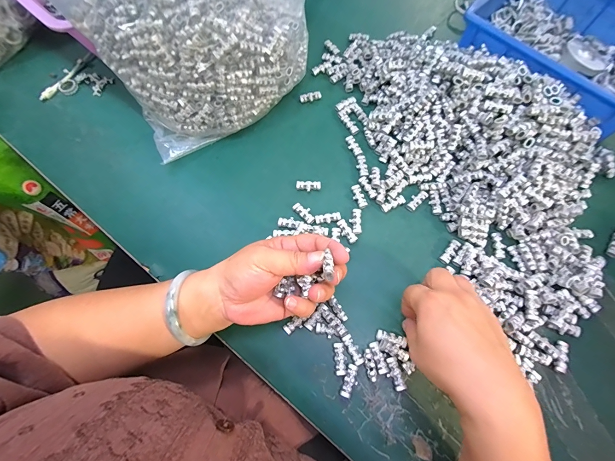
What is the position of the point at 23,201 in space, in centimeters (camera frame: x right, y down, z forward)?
(-55.5, -5.7, 58.6)

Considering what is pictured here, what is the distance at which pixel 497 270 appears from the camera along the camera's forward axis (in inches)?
12.41

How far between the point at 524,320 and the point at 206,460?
31.3 cm

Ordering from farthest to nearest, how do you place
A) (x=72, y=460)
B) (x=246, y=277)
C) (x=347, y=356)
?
(x=347, y=356), (x=246, y=277), (x=72, y=460)

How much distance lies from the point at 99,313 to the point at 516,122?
1.525ft

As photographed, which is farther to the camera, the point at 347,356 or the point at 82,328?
the point at 347,356

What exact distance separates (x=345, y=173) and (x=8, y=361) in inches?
13.74

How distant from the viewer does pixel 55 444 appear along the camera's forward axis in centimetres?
15.4

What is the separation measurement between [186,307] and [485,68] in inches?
16.48

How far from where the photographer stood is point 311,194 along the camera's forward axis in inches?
14.53

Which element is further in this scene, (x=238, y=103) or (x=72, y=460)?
(x=238, y=103)

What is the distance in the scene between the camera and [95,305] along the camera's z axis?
25.9cm

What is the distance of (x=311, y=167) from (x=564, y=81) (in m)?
0.315

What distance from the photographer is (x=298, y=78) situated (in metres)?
0.412

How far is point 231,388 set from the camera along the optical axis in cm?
29.2

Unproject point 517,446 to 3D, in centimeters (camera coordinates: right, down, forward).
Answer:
(13.3, 13.8, 19.1)

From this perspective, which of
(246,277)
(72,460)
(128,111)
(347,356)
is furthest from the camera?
(128,111)

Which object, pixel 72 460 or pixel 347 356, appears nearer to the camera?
pixel 72 460

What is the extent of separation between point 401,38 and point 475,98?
170mm

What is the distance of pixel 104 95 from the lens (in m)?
0.421

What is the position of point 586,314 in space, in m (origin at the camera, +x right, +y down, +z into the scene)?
(0.284, 0.086, 0.306)

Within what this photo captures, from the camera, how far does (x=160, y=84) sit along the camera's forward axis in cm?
33.5

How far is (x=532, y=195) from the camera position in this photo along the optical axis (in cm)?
33.3
